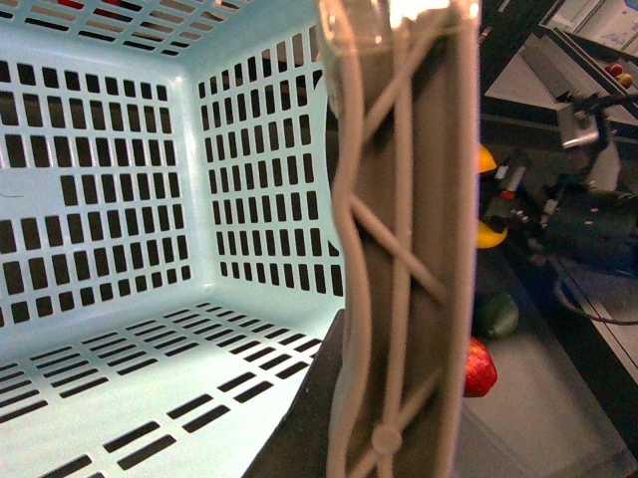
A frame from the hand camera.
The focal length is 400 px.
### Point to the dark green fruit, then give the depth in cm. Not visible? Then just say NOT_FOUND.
<495, 317>, 59.8 cm

